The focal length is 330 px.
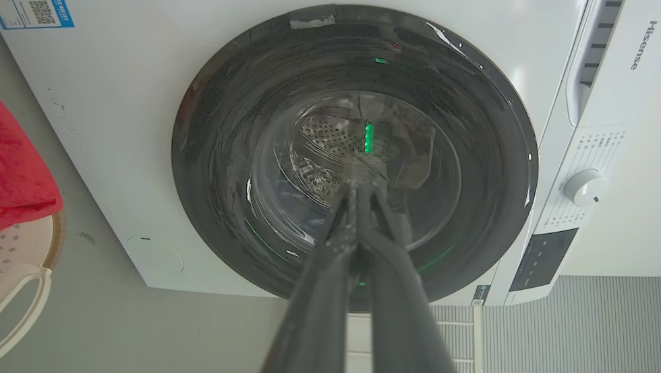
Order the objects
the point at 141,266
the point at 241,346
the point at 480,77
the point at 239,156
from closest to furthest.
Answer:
1. the point at 480,77
2. the point at 239,156
3. the point at 141,266
4. the point at 241,346

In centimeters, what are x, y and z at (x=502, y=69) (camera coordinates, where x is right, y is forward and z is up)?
(19.9, 35.9, 13.5)

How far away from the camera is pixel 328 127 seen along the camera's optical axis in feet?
1.541

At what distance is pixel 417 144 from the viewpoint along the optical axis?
457 mm

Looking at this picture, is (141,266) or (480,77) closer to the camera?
(480,77)

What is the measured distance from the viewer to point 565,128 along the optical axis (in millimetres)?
414

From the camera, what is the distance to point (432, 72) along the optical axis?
1.166 feet

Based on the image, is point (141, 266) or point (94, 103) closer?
point (94, 103)

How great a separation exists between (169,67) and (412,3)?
30.9 centimetres

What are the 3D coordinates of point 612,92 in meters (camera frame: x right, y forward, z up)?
(0.363, 0.380, 0.120)

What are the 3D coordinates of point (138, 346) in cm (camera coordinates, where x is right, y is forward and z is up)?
(-42.8, 79.1, -35.8)

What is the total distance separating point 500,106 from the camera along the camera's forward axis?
36.0cm

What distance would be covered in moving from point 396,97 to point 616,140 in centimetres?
33.2

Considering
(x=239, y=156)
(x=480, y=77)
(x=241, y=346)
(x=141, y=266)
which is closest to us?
(x=480, y=77)

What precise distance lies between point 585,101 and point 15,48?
2.515ft

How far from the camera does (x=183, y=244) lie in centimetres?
66.0

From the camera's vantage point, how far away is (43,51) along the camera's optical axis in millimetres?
457

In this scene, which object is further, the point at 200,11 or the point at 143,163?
the point at 143,163

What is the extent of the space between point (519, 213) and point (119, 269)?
766 mm

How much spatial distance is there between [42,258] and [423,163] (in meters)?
0.484

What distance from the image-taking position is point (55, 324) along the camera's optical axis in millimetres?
590

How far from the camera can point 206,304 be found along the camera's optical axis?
1074 mm

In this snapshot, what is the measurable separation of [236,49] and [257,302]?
1.259 metres
